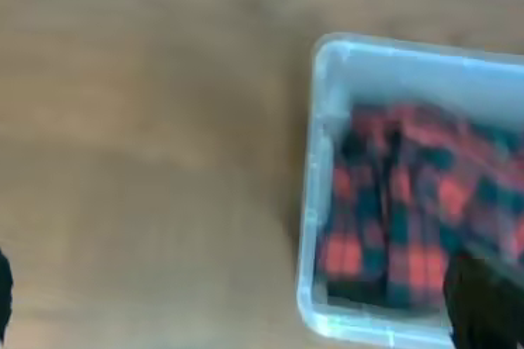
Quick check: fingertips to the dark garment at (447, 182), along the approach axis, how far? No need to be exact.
292 millimeters more.
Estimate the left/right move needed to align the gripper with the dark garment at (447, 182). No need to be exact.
221 millimeters right.
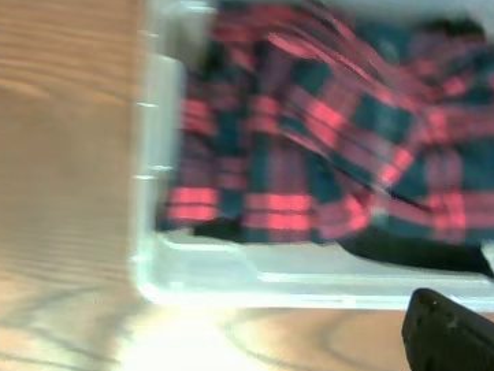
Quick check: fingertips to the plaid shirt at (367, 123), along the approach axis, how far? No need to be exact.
259 millimeters more.
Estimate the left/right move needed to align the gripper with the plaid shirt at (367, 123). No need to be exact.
147 millimeters right.
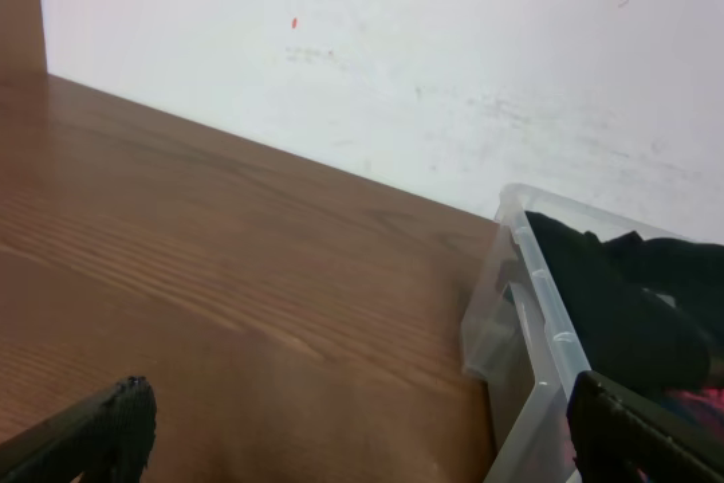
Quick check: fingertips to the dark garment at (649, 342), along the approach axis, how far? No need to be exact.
106 millimeters more.
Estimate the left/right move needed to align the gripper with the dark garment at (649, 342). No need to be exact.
153 millimeters right.
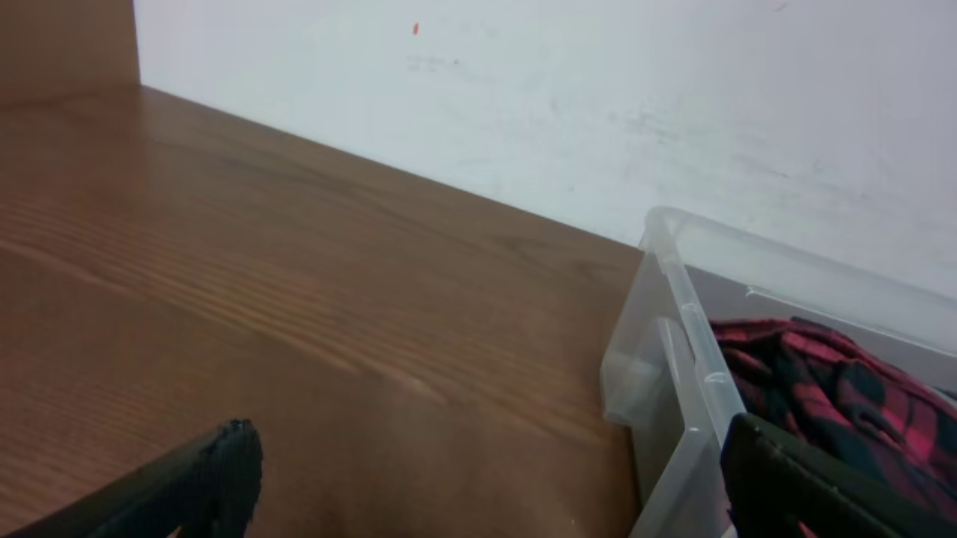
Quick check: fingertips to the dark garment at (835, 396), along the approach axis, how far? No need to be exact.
135 millimeters more.
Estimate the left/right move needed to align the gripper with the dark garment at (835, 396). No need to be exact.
193 millimeters right.
